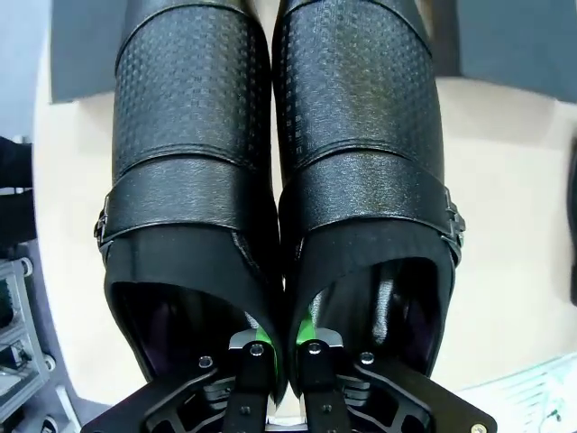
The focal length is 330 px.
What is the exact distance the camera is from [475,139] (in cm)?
33.3

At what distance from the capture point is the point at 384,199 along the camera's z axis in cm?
10.1

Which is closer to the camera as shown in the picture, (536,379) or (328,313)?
(328,313)

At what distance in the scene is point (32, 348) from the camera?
3.533 feet

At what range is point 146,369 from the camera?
0.382ft

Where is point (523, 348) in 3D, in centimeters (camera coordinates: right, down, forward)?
(34.1, 18.4, 36.1)

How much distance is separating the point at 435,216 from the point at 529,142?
0.37m

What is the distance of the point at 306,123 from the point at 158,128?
54 millimetres

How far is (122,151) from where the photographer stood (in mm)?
112

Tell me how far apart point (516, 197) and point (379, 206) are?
354mm

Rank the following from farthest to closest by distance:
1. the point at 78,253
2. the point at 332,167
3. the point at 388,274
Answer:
the point at 78,253 > the point at 388,274 > the point at 332,167

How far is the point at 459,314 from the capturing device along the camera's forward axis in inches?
13.79

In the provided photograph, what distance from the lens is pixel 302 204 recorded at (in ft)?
0.37

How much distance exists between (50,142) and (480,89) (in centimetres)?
52.5

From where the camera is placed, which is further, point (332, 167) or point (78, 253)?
point (78, 253)

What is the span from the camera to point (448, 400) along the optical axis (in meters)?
0.08

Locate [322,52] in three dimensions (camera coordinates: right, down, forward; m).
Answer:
(0.013, -0.065, 0.114)

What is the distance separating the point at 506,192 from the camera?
340mm

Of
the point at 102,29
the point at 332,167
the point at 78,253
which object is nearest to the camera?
the point at 332,167

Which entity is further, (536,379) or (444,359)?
(536,379)

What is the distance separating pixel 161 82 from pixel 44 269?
0.35 meters

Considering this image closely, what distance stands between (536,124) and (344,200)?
1.343 feet

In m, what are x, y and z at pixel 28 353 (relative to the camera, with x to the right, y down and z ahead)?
(-1.190, 0.604, 1.067)
